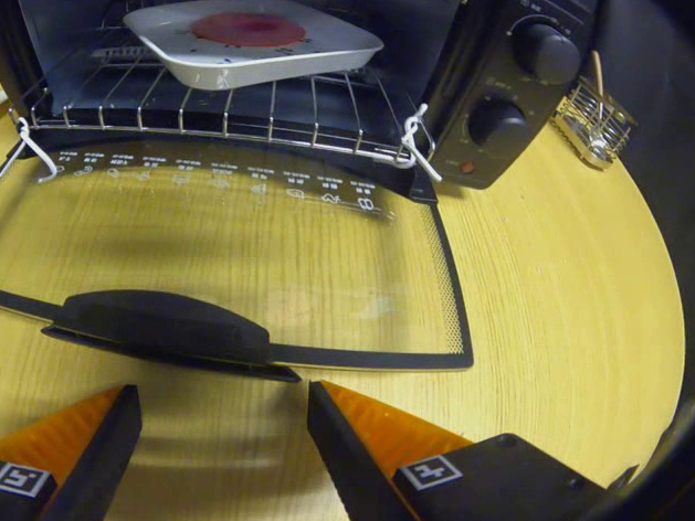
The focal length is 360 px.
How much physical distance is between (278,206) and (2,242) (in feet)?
0.599

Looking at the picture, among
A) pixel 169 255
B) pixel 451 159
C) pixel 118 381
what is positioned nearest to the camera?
pixel 118 381

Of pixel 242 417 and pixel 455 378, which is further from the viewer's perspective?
pixel 455 378

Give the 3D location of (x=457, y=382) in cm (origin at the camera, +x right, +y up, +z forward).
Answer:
(6.9, -7.9, 19.4)

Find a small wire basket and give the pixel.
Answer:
[595,121]

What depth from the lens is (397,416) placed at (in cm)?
12.4

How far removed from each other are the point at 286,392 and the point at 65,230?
0.167 metres

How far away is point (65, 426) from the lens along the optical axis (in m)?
0.084

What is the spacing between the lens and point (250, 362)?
0.537ft

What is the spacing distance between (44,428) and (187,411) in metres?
0.074

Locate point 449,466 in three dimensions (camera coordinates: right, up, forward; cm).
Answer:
(3.3, -6.2, 8.0)

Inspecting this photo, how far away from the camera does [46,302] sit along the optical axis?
14.1 cm

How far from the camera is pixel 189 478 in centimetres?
12.9

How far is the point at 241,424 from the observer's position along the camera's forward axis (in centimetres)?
15.1

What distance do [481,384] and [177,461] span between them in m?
0.171

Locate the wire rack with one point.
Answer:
(217, 109)

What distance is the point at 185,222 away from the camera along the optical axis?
7.64 inches

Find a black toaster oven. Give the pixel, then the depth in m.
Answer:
(504,75), 0.163 m

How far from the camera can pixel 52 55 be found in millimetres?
131

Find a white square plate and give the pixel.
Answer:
[252,43]
